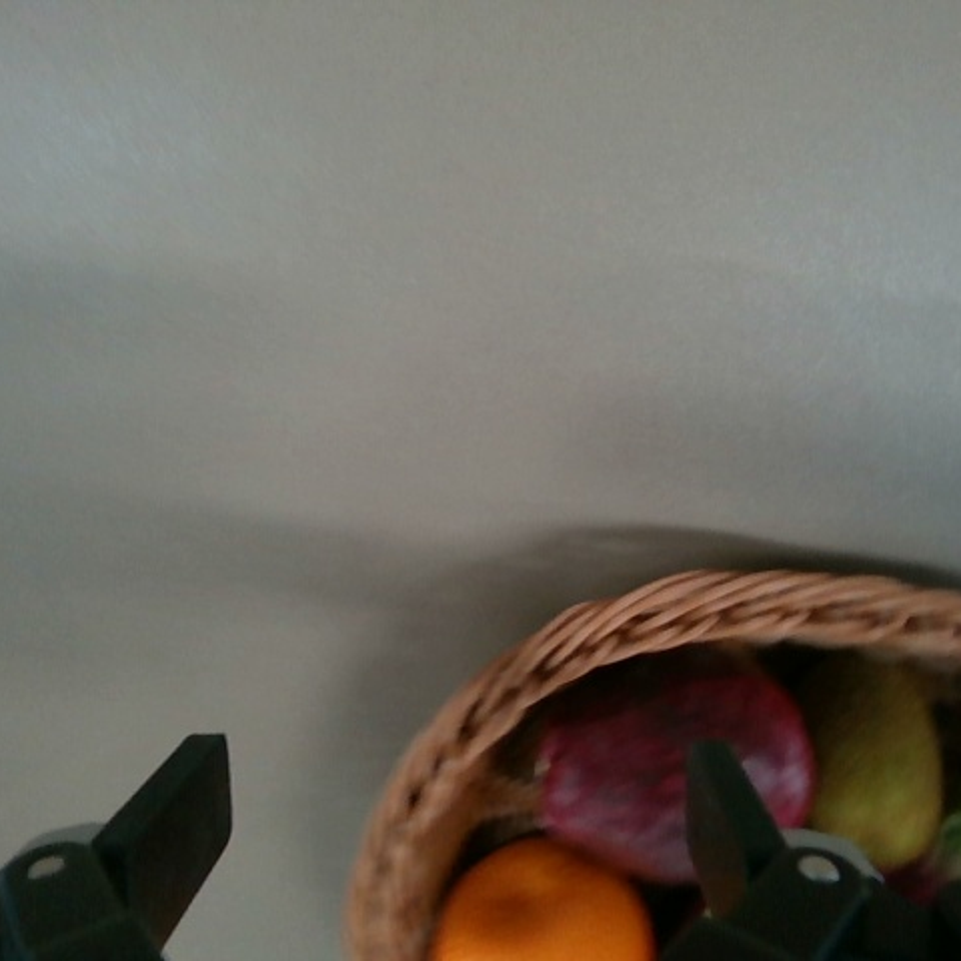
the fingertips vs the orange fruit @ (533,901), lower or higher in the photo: Higher.
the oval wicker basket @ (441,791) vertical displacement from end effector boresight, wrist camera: 1.3 in down.
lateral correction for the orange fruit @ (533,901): 0.7 in right.
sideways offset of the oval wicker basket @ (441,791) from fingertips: 0.4 in left.
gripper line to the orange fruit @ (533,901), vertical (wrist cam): 3.1 in down.
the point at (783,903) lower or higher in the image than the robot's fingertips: Lower.
